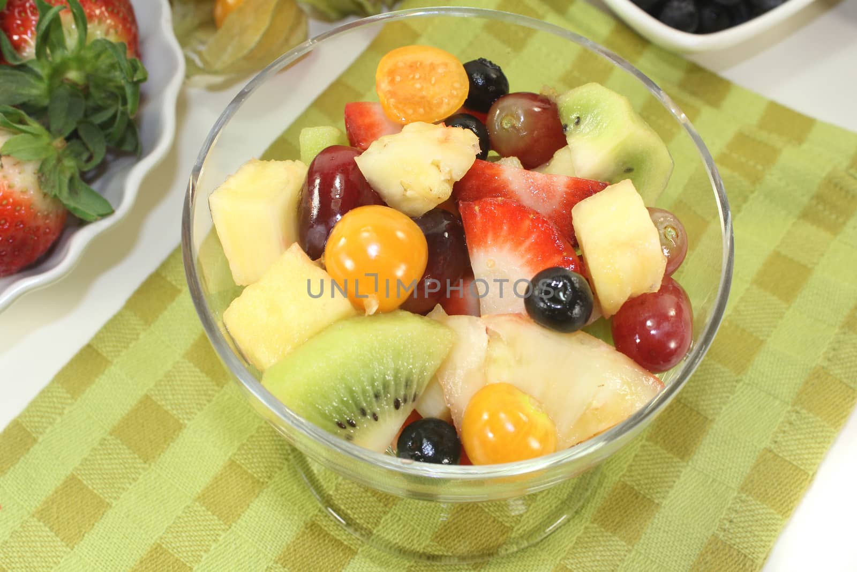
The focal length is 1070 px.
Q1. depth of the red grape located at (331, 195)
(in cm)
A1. Approximately 22.9 cm

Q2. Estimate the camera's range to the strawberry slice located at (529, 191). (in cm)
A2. Approximately 23.8 cm

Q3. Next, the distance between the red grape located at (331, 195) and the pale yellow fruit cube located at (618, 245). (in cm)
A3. Approximately 6.1 cm

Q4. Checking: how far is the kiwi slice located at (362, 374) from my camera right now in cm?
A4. Approximately 21.3 cm

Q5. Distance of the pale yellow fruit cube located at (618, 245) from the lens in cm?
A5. Approximately 22.3 cm

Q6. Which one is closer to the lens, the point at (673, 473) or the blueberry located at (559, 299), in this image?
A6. The blueberry located at (559, 299)

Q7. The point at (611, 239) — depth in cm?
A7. Approximately 22.3 cm

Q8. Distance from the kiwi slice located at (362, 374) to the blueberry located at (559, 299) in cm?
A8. Approximately 4.2 cm

